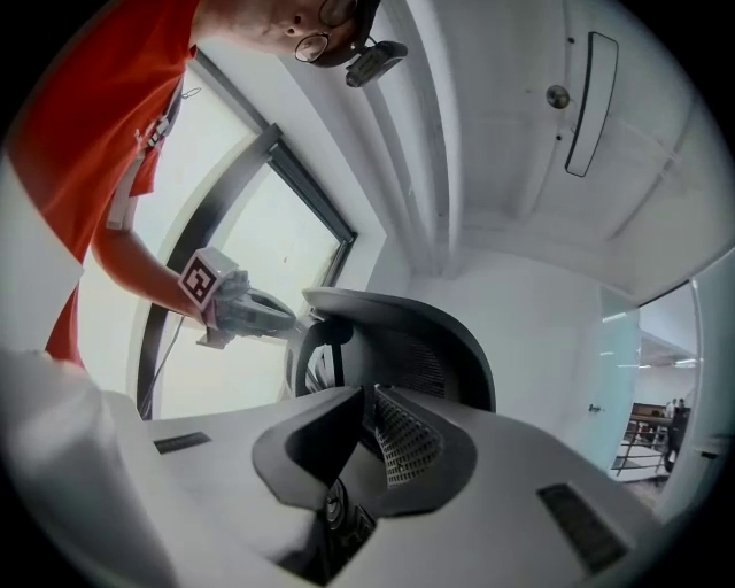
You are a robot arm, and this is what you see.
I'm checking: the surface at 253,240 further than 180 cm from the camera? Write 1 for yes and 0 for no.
0

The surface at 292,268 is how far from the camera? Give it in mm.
Around 1085 mm

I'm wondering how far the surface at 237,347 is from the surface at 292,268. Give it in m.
Around 0.589 m

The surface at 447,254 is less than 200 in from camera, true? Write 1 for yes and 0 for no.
1

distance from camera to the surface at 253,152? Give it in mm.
Around 615 mm

